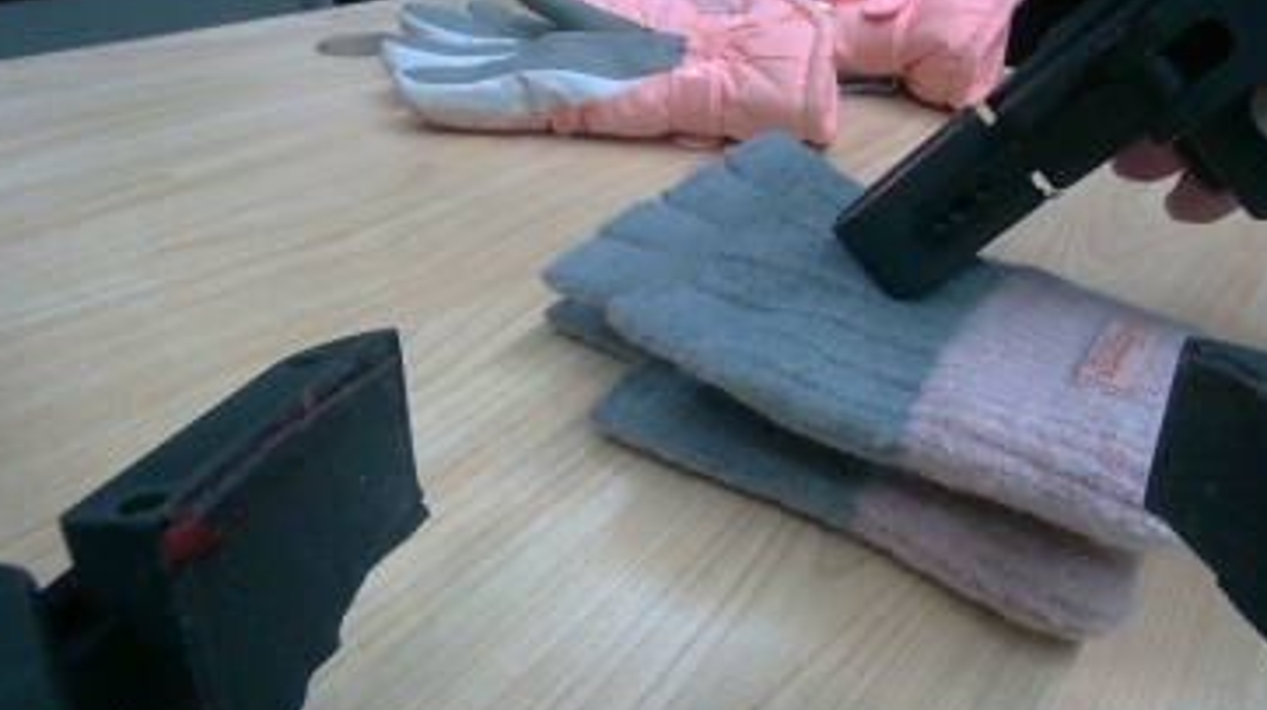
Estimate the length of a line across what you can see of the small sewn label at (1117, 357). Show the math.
Physical size ~ 1.0 cm
Edge pixels: (1092, 343), (1140, 371)
Apparent size = sqrt((1140 - 1092)**2 + (371 - 343)**2) = 56 px
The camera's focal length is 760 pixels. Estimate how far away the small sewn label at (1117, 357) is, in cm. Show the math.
Depth = focal length * physical size / apparent size = 760 * 1.0 / 56 = 13.6 cm
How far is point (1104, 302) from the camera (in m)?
0.171
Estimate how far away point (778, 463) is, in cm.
16.7
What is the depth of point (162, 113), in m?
0.333
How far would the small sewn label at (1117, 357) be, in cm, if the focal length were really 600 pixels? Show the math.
Depth = focal length * physical size / apparent size = 600 * 1.0 / 56 = 10.7 cm
